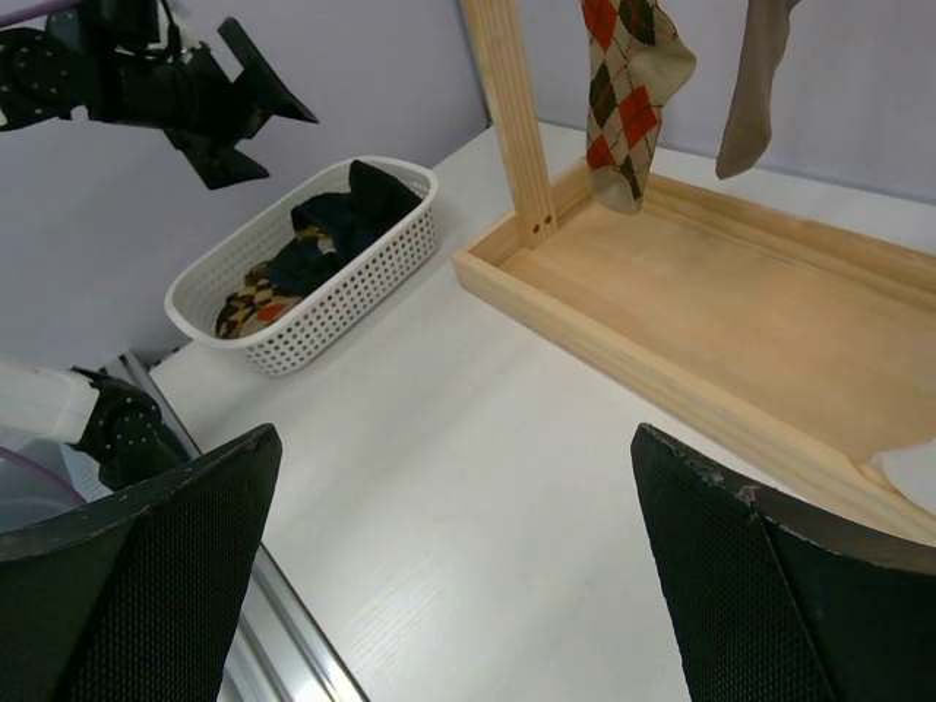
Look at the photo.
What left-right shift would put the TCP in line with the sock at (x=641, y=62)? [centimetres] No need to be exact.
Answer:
Just about 14cm to the right.
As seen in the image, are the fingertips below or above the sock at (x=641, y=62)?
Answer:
The fingertips appear below the sock at (x=641, y=62) in the image.
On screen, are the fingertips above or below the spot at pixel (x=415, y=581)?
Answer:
In the photo, the fingertips are above the spot at pixel (x=415, y=581).
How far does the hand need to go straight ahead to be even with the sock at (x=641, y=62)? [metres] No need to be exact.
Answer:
About 0.37m along the axis.
